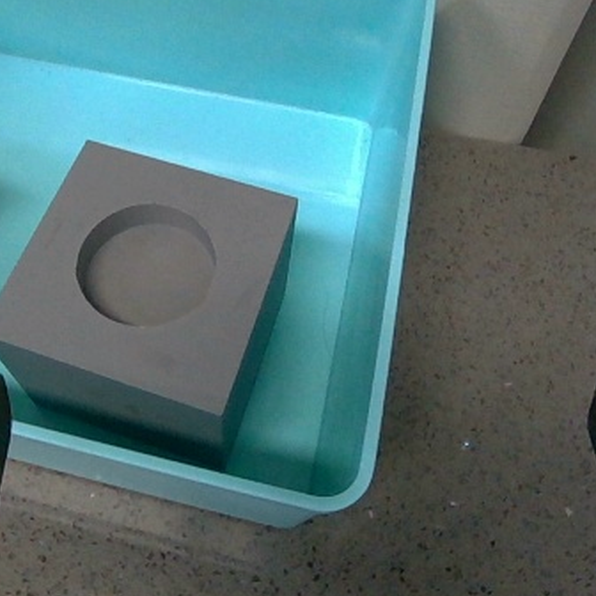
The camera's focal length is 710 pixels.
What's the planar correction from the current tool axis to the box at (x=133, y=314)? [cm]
You'd move 4.2 cm left and 8.2 cm down.

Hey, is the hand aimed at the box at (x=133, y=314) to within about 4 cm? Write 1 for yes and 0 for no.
0

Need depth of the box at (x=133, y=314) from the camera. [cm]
That's 25.4 cm.

